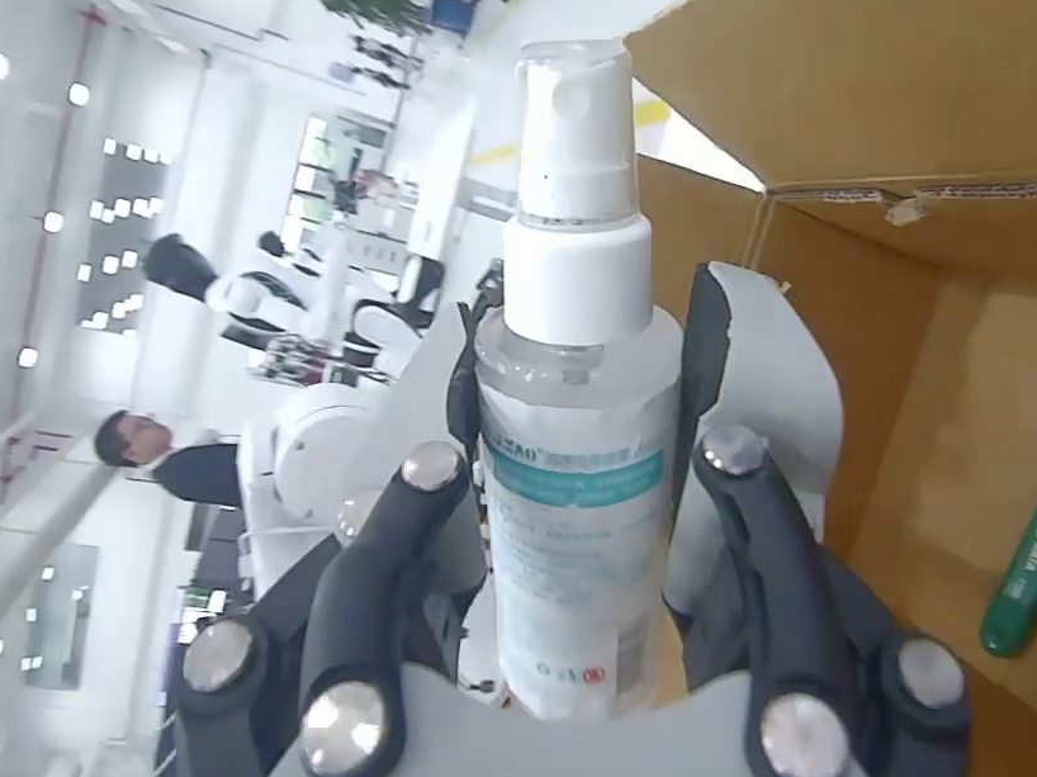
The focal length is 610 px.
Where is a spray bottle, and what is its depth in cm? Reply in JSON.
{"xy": [576, 363], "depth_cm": 10.7}
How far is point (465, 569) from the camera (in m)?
0.088
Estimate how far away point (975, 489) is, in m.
0.351
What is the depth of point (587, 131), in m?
0.098
